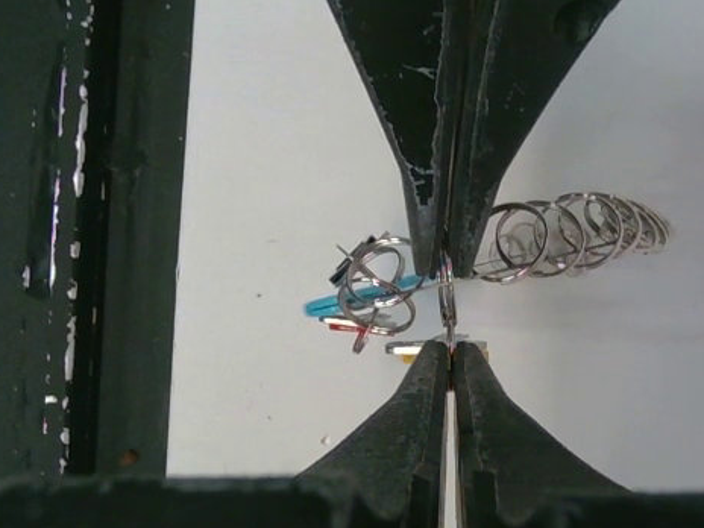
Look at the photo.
How far does pixel <647, 527> lie from the point of view of this shot? 3.0 centimeters
How far does pixel <201, 61> lie from the point of view of this shot? 30.7 centimeters
How far does pixel <140, 330> lie from the point of view of this shot? 31.9 centimeters
How far does pixel <595, 292> lie from the point of view of this shot? 31.7 centimeters
